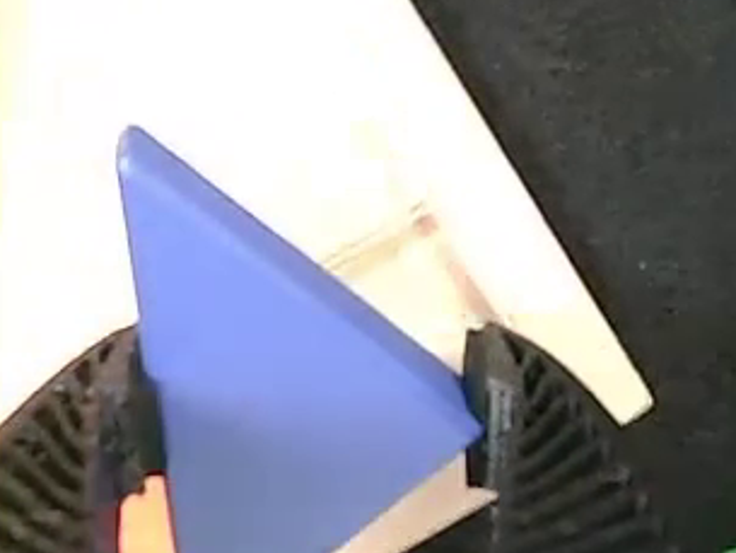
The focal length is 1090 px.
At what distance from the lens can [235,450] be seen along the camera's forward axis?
128 millimetres

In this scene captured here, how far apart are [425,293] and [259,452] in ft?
0.10

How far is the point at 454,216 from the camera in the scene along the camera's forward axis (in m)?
0.13

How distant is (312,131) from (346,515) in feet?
0.15

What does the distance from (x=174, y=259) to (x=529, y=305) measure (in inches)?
1.83

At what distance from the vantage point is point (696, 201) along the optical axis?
0.14m

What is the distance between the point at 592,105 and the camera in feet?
0.44

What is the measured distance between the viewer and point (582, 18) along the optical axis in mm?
130

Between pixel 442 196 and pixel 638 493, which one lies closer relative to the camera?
pixel 638 493

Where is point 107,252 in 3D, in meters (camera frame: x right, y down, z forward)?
(-0.032, -0.003, 0.135)

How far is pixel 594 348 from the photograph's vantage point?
143 mm

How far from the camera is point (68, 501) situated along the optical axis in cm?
10.2

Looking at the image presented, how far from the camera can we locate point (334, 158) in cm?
13.2

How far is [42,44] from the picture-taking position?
124 mm

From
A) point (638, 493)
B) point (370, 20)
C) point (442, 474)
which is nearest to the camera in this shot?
point (638, 493)

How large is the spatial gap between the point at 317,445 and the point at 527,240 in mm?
36

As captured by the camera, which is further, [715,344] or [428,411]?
[715,344]

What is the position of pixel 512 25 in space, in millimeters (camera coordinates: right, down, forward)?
(17, -30, 130)

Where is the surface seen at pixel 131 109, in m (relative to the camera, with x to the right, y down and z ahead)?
(-0.028, -0.020, 0.128)

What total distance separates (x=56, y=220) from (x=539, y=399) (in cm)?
6.1

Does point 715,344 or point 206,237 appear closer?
point 206,237

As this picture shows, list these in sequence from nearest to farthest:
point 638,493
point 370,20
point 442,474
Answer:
point 638,493 < point 370,20 < point 442,474

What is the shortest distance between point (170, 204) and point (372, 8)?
1.28 inches
